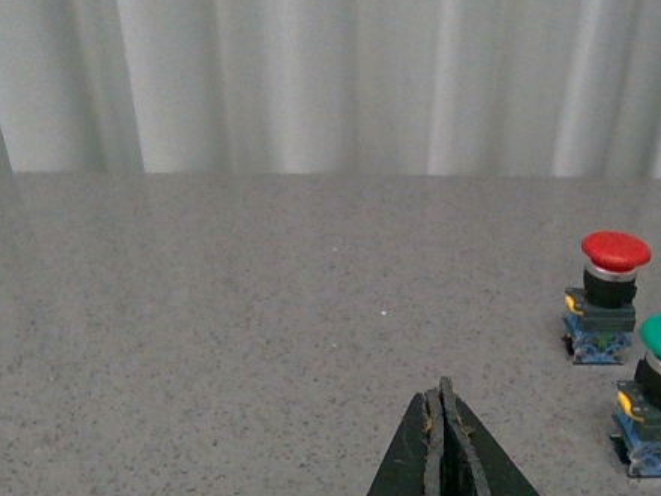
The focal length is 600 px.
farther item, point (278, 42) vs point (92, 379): Point (278, 42)
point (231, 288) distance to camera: 0.454 m
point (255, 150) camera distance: 0.689 m
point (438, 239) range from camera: 0.522 m
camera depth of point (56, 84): 0.667 m
